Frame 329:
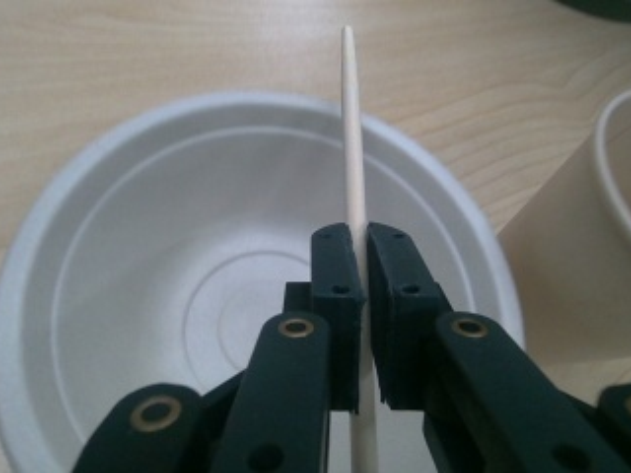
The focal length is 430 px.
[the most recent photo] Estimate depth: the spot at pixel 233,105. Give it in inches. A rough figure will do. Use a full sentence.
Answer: From the lens, the spot at pixel 233,105 is about 5 inches away.
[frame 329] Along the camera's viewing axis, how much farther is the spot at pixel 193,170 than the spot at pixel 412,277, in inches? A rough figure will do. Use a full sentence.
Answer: Relative to the spot at pixel 412,277, the spot at pixel 193,170 is further back by 2 inches.
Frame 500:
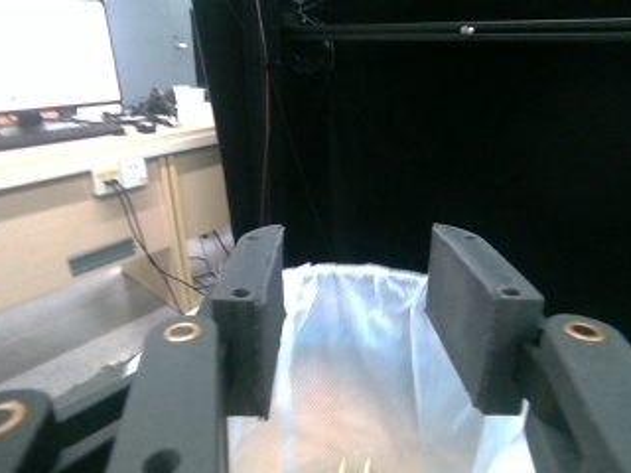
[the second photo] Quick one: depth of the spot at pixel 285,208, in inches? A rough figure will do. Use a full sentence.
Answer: Along the camera's viewing axis, the spot at pixel 285,208 is 57 inches out.
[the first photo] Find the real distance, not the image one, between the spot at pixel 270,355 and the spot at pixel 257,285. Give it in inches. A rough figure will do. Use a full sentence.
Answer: As the crow flies, the spot at pixel 270,355 to the spot at pixel 257,285 is 4 inches.
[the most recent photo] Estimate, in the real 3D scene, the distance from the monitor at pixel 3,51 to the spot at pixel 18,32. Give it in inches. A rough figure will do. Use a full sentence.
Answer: In the real scene, the monitor at pixel 3,51 and the spot at pixel 18,32 are separated by 3 inches, point to point.
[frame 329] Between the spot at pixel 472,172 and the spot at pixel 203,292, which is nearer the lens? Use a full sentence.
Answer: Of the spot at pixel 203,292 and the spot at pixel 472,172, the camera is closer to the spot at pixel 203,292.
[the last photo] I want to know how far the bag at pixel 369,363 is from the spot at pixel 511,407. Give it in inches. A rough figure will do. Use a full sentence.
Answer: From the bag at pixel 369,363 to the spot at pixel 511,407 it is 10 inches.
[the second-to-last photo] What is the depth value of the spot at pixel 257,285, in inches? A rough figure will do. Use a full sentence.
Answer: From the lens, the spot at pixel 257,285 is about 6 inches away.
